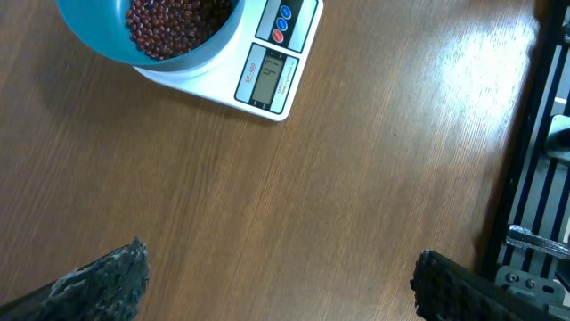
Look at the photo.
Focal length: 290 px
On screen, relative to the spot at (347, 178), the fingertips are lower.
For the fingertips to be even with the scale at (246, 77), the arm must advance 25.7 cm.
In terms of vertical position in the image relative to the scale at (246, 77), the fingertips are further down.
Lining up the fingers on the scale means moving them 4.4 cm to the left and 1.5 cm up.
